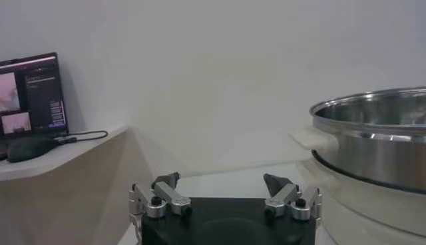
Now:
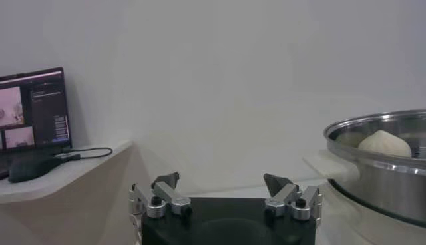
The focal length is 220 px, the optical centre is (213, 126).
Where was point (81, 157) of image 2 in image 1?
[78, 139]
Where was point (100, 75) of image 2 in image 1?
[95, 60]
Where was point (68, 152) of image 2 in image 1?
[65, 136]
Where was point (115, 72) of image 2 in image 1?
[109, 57]
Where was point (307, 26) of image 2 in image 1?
[298, 9]
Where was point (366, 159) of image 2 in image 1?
[347, 131]
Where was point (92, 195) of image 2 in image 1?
[90, 179]
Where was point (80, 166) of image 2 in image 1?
[77, 147]
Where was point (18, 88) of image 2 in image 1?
[12, 73]
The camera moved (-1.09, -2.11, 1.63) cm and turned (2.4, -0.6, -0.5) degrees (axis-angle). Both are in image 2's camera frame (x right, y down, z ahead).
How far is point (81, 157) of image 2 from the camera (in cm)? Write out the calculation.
Match in image 1: (78, 139)
Lens distortion: small
Without the rotation = (78, 139) rotated by (-2.4, 0.6, 0.5) degrees = (81, 147)
Parallax in y = 147 - 157 = -10 px
Pixels from centre = 147 - 126 = 21 px
Depth = (focal length * move down - pixels from centre * move ahead) / parallax = (220 * (-2.11) - 21 * 1.63) / (-10) = (-464.2 - 34.23) / (-10) = -498.43 / (-10) = 49.8 cm
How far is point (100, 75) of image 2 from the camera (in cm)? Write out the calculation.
Match in image 1: (95, 60)
Lens distortion: small
Without the rotation = (95, 60) rotated by (-2.4, 0.6, 0.5) degrees = (100, 69)
Parallax in y = 69 - 75 = -6 px, too small to triangulate
Estimated depth ~ 66.2 cm
